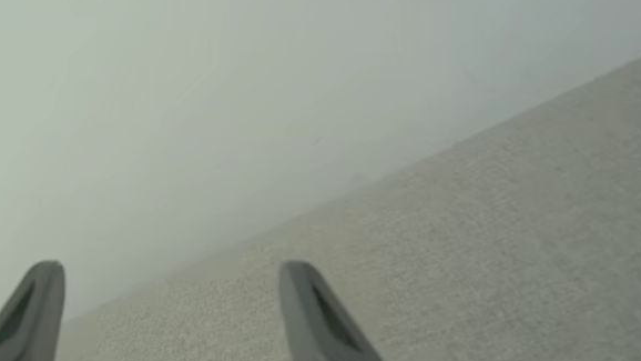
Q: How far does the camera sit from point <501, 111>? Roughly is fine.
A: The z-distance from the camera to point <501, 111> is 64cm.
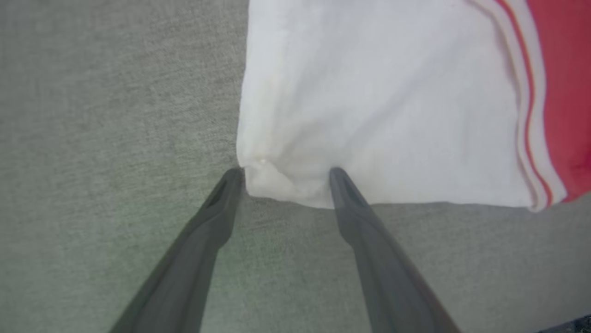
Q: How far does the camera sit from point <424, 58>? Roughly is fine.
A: The z-distance from the camera to point <424, 58> is 10cm.
